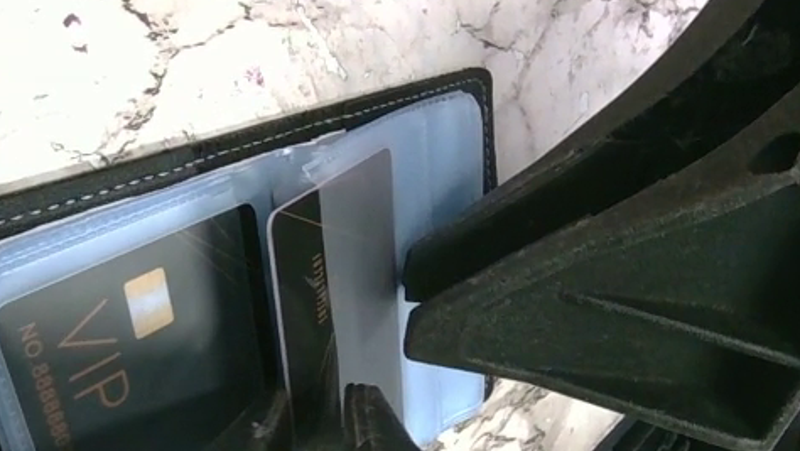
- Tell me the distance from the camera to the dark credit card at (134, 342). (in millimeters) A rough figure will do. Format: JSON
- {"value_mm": 127}
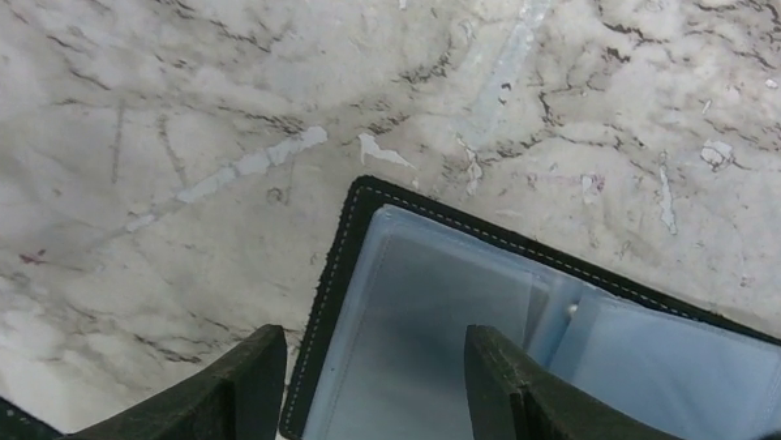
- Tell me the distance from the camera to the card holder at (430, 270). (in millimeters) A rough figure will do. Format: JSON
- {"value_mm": 177}
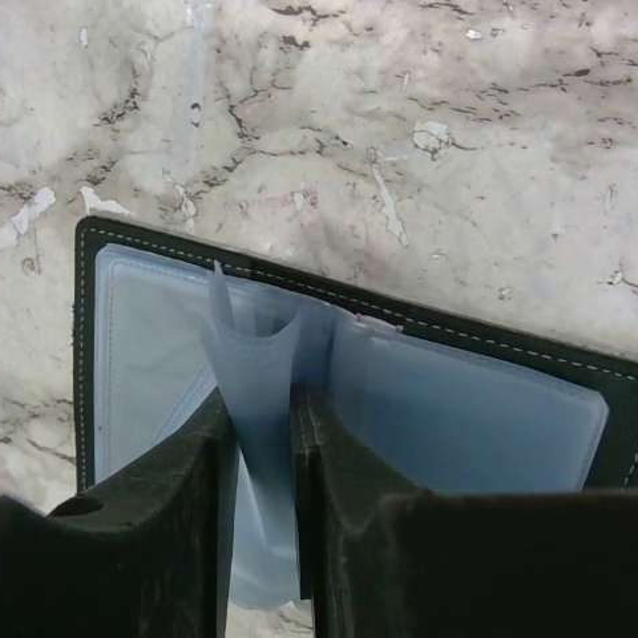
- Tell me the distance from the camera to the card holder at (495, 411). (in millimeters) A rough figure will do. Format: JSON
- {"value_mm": 131}
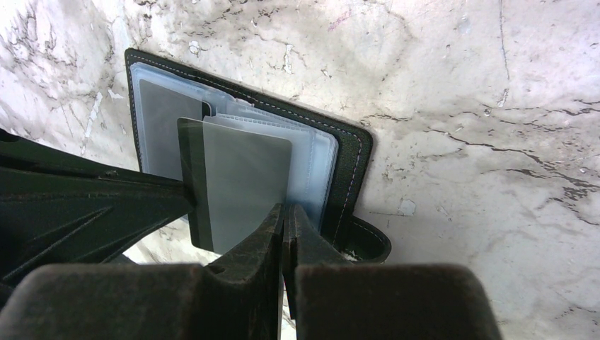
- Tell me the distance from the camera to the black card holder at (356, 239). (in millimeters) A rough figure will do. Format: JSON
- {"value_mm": 142}
